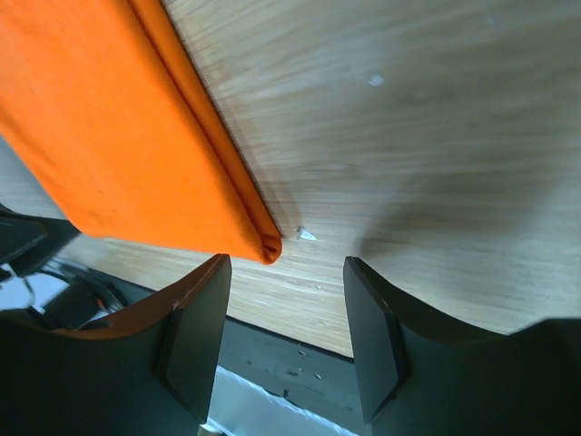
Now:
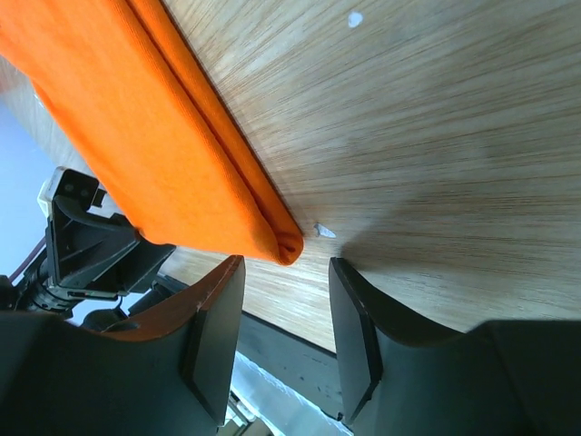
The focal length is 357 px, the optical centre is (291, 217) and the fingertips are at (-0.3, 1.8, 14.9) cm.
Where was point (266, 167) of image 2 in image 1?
[255, 177]
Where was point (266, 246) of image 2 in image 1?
[252, 247]
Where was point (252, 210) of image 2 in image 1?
[241, 214]
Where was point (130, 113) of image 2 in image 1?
[99, 110]
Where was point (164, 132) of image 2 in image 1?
[145, 133]
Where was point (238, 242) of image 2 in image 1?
[215, 242]
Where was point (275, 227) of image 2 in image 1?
[260, 230]
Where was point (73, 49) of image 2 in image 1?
[31, 36]
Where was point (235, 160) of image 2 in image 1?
[228, 169]
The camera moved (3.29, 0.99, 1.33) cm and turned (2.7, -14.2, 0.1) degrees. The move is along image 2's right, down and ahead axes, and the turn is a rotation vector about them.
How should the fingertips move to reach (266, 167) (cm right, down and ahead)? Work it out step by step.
In image 1: (255, 177)
Lens distortion: small
With the camera's turn undone = (255, 177) rotated by (-2.7, 14.2, -0.1) degrees = (344, 194)
Parallax in x = 344 - 266 = 78 px
Pixels from centre = 344 - 291 = 53 px
Depth = (focal length · move right - pixels from centre · move ahead) / parallax = (357 · 3.29 - 53 · 1.33) / 78 = (1174.53 - 70.49) / 78 = 1104.04 / 78 = 14.2 cm
Right of the camera = (x - centre x) · depth / focal length = (266 - 291) · 14.2 / 357 = -1.0 cm
Down from the camera = (y - centre y) · depth / focal length = (167 - 217) · 14.2 / 357 = -2.0 cm
Offset = (right, down, depth) - fingertips = (-1.0, -2.0, 14.2) - (-0.3, 1.8, 14.9) = (-0.7, -3.8, -0.7) cm
Is that point where the fingertips would close? no
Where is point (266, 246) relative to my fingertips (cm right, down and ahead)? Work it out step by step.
In image 1: (252, 247)
Lens distortion: small
With the camera's turn undone = (252, 247) rotated by (-2.7, 14.2, -0.1) degrees = (341, 264)
Parallax in x = 341 - 266 = 75 px
Pixels from centre = 341 - 291 = 50 px
Depth = (focal length · move right - pixels from centre · move ahead) / parallax = (357 · 3.29 - 50 · 1.33) / 75 = (1174.53 - 66.5) / 75 = 1108.03 / 75 = 14.8 cm
Right of the camera = (x - centre x) · depth / focal length = (266 - 291) · 14.8 / 357 = -1.0 cm
Down from the camera = (y - centre y) · depth / focal length = (246 - 217) · 14.8 / 357 = 1.2 cm
Offset = (right, down, depth) - fingertips = (-1.0, 1.2, 14.8) - (-0.3, 1.8, 14.9) = (-0.7, -0.6, -0.1) cm
Is that point where the fingertips would close? yes
